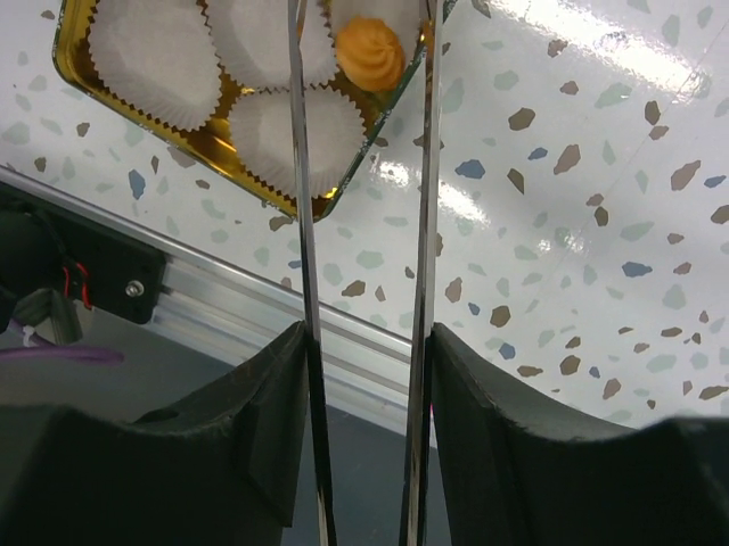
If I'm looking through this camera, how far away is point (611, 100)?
That's 0.26 m.

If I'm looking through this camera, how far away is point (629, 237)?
That's 0.30 m.

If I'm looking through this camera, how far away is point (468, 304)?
That's 0.33 m.

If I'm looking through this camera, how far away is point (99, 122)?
That's 0.31 m.

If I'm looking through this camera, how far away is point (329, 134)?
That's 0.27 m.

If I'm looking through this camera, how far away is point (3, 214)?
That's 0.31 m.

